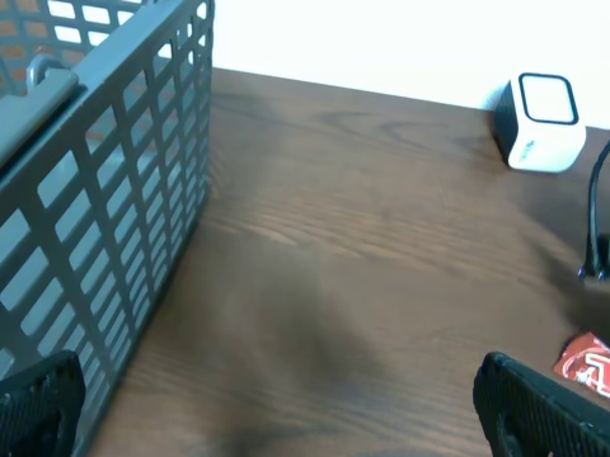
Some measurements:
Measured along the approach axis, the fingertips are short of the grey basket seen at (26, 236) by 2.6 inches.
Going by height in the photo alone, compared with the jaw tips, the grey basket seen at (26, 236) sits higher.
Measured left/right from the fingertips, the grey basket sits 3.7 inches left.
